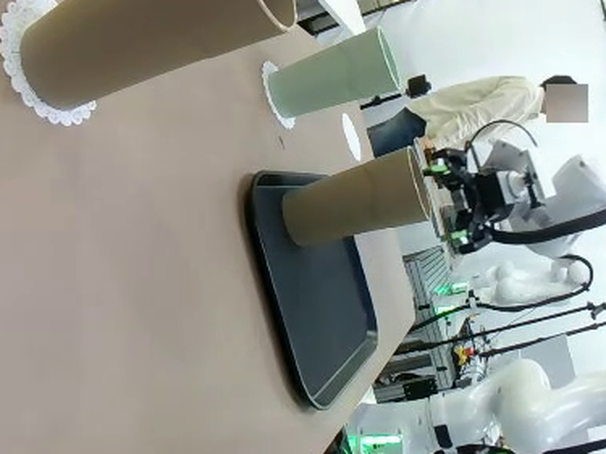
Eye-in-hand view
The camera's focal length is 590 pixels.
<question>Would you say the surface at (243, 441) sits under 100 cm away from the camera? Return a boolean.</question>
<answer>true</answer>
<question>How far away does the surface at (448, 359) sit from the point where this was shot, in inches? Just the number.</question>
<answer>99.8</answer>
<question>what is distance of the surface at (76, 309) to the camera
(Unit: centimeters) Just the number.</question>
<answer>32.0</answer>
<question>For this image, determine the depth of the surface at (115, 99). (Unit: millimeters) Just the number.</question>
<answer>413</answer>
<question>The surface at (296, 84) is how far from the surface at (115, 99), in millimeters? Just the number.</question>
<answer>360</answer>
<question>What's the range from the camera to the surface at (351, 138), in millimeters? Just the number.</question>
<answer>1172</answer>
